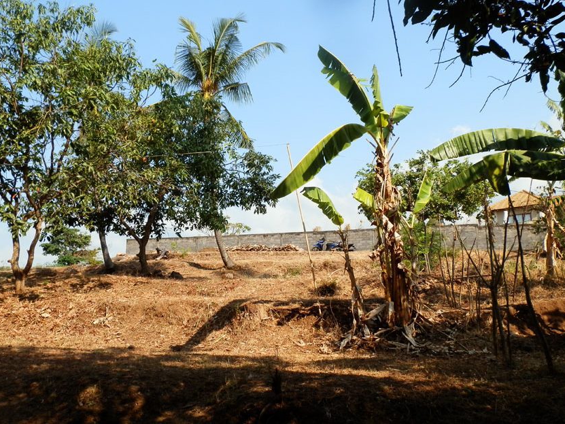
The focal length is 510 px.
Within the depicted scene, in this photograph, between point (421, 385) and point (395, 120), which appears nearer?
point (421, 385)

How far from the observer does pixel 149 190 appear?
42.6 ft

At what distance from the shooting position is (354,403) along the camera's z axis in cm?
508

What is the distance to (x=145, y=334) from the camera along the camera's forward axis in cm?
1124

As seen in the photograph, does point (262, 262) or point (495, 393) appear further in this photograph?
point (262, 262)

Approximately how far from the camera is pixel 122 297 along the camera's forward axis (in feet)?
42.8

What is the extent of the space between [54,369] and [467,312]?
294 inches

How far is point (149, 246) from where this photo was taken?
30.0 meters

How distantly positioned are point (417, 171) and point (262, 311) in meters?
10.1

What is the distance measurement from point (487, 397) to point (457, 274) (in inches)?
383

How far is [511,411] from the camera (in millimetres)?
4882

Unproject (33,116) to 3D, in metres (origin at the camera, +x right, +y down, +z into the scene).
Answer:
(-5.87, -2.26, 11.67)

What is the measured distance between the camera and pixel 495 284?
6.11 meters

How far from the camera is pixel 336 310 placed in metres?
10.6

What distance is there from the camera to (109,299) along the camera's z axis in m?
12.8

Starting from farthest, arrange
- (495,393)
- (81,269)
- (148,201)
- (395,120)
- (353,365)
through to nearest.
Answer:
(81,269) > (148,201) > (395,120) > (353,365) > (495,393)

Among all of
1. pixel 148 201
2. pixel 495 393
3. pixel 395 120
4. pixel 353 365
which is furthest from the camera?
pixel 148 201

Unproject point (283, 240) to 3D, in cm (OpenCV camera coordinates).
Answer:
(7, 167, 2956)

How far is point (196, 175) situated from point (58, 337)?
649 centimetres

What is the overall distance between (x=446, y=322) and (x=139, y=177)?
7760mm

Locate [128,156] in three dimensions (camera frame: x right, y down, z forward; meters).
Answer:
(-3.79, -1.37, 12.27)

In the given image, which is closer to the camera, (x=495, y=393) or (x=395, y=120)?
(x=495, y=393)

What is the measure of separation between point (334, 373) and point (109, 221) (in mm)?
11290
